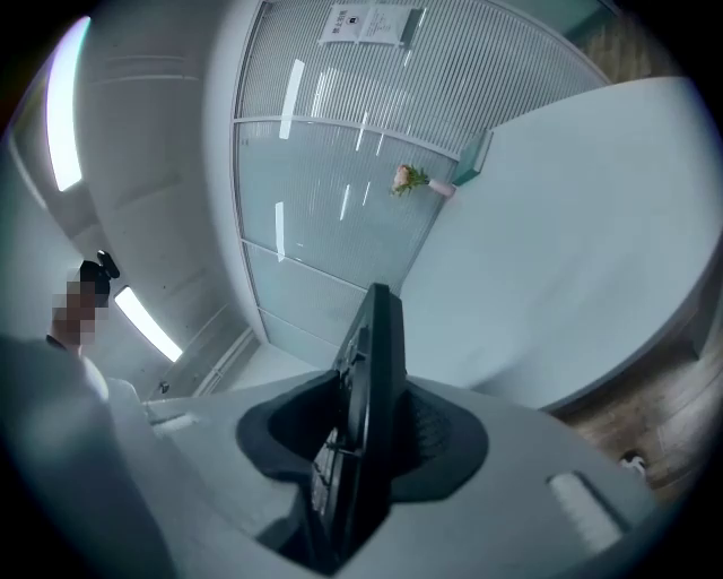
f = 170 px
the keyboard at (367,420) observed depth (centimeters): 6.3
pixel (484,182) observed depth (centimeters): 38.9
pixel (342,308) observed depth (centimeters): 166.1
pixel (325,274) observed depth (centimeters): 146.6
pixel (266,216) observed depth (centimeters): 128.6
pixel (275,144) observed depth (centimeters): 88.4
